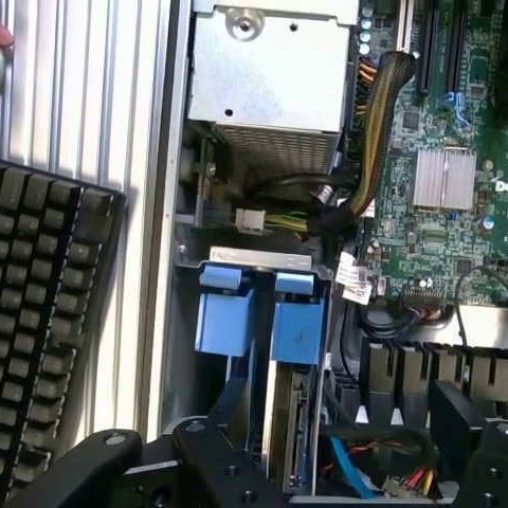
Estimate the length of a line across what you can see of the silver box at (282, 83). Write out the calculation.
True span ≈ 6.2 cm
Edge pixels: (192, 78), (344, 87)
Span in the image = √((344 − 192)² + (87 − 78)²) = 152 px
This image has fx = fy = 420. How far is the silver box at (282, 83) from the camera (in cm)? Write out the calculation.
Depth = focal length × true span / span in the image = 420 × 6.2 / 152 = 17.1 cm
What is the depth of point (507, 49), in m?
0.283
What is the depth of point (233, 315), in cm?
18.3
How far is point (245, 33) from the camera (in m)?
0.168
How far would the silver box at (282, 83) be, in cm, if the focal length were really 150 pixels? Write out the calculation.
Depth = focal length × true span / span in the image = 150 × 6.2 / 152 = 6.1 cm
